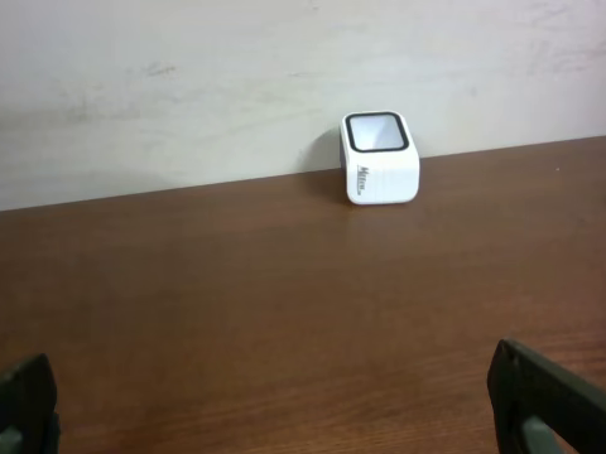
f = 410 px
(1) Tell me how far into the scene the scanner sits, measured from the camera.
A: 0.125 m
B: 0.251 m
C: 0.062 m
D: 0.503 m
Solution: D
(2) Is the target, the scanner, left or right of where the fingers are?
A: right
B: left
Solution: A
